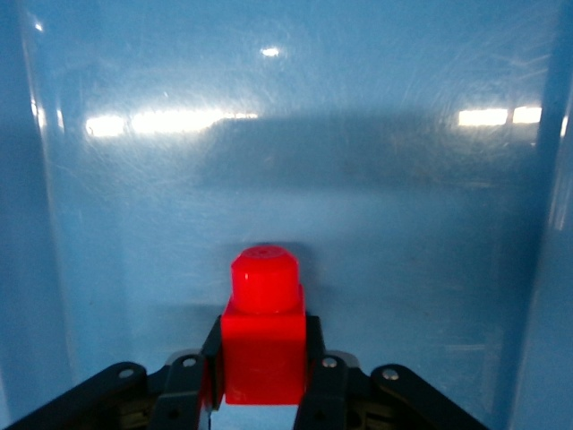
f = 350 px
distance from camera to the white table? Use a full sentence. I can't answer that: there isn't a white table in the photo.
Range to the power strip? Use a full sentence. This image doesn't seem to have a power strip in it.
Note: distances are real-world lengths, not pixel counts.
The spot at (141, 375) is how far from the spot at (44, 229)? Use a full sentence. The distance separating the spot at (44, 229) and the spot at (141, 375) is roughly 8.2 centimeters.
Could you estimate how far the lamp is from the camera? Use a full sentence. I can't answer that: there isn't a lamp in the photo.
